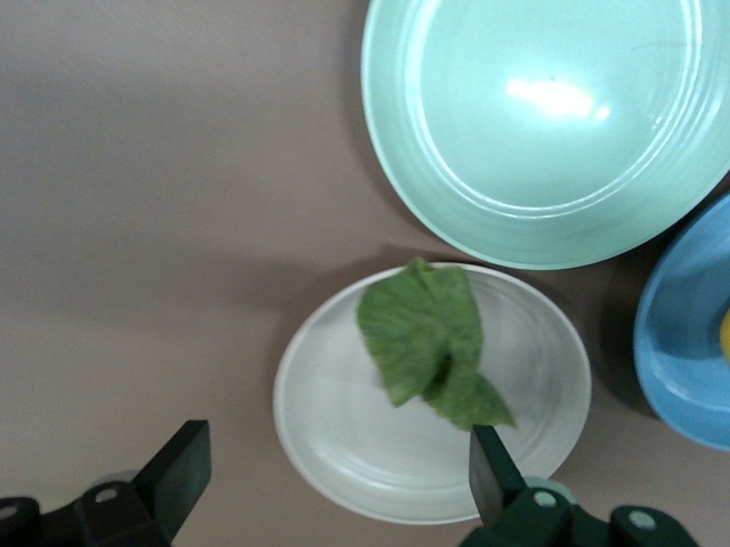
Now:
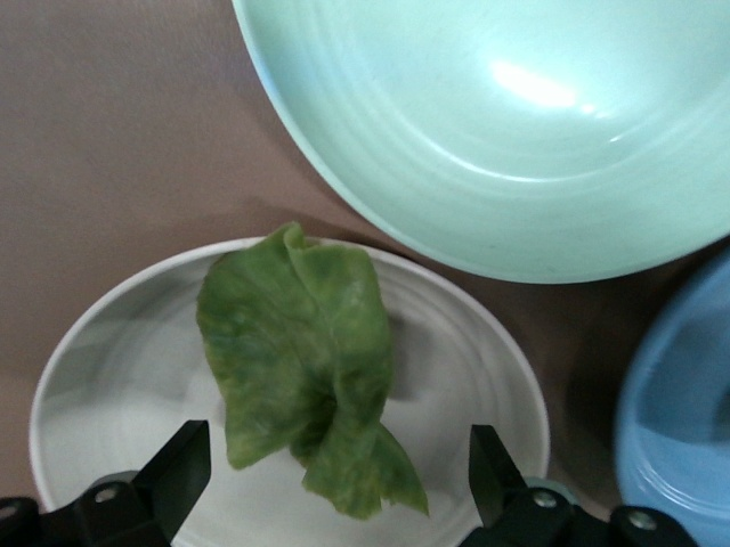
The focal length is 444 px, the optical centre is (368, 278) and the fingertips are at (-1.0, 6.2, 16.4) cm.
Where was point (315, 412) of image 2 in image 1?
[437, 367]
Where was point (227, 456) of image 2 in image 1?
[387, 401]
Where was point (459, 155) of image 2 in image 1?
[505, 200]
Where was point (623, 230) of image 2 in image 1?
[613, 228]
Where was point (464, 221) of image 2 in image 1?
[514, 239]
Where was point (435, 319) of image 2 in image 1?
[503, 300]
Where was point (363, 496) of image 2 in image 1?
[473, 418]
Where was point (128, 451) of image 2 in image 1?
[321, 408]
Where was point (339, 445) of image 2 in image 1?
[457, 383]
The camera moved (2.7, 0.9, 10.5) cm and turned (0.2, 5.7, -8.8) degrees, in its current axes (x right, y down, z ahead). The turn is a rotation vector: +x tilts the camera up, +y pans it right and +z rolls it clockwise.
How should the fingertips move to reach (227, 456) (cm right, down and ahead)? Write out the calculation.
Same point in image 1: (387, 401)
Lens distortion: small
With the camera's turn undone = (387, 401) rotated by (-0.2, -5.7, 8.8) degrees = (324, 401)
Parallax in x = 324 − 227 = 97 px
Pixels from centre = 324 − 368 = -44 px
Depth = (focal length × move right − pixels from centre × move ahead) ÷ parallax = (444 × 2.7 − (-44) × 10.5) ÷ 97 = (1198.8 − (-462)) ÷ 97 = 1660.8 ÷ 97 = 17.1 cm
Right of the camera = (x − centre x) × depth ÷ focal length = (227 − 368) × 17.1 ÷ 444 = -5.4 cm
Down from the camera = (y − centre y) × depth ÷ focal length = (456 − 278) × 17.1 ÷ 444 = 6.9 cm
Offset = (right, down, depth) − fingertips = (-5.4, 6.9, 17.1) − (-1.0, 6.2, 16.4) = (-4.4, 0.7, 0.7) cm
Would the fingertips close on that exact spot? maybe
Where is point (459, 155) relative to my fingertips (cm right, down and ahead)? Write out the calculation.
Same point in image 1: (505, 200)
Lens distortion: small
With the camera's turn undone = (505, 200) rotated by (-0.2, -5.7, 8.8) degrees = (468, 222)
Parallax in y = 222 − 155 = 67 px
Pixels from centre = 222 − 278 = -56 px
Depth = (focal length × move down − pixels from centre × move ahead) ÷ parallax = (444 × 0.9 − (-56) × 10.5) ÷ 67 = (399.6 − (-588)) ÷ 67 = 987.6 ÷ 67 = 14.7 cm
Right of the camera = (x − centre x) × depth ÷ focal length = (459 − 368) × 14.7 ÷ 444 = 3.0 cm
Down from the camera = (y − centre y) × depth ÷ focal length = (155 − 278) × 14.7 ÷ 444 = -4.1 cm
Offset = (right, down, depth) − fingertips = (3.0, -4.1, 14.7) − (-1.0, 6.2, 16.4) = (4.0, -10.3, -1.7) cm
Would the fingertips close on that exact spot? no
